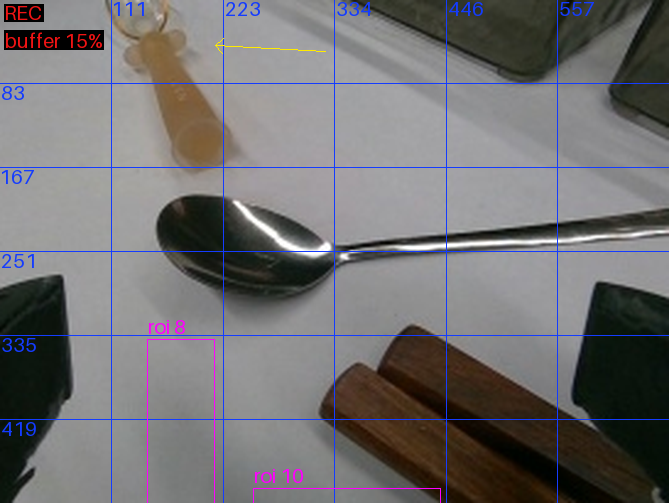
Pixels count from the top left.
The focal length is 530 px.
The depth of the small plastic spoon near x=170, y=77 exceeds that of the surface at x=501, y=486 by 8.4 centimetres.
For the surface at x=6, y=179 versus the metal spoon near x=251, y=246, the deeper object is the surface at x=6, y=179.
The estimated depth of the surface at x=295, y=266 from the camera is 14.8 centimetres.
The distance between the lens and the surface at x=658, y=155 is 18.6 centimetres.
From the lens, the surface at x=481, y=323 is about 14.6 centimetres away.
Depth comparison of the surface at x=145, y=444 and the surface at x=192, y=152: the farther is the surface at x=192, y=152.
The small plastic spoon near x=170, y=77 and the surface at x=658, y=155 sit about 16.9 centimetres from each other.
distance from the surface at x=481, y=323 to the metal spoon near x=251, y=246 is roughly 6.4 centimetres
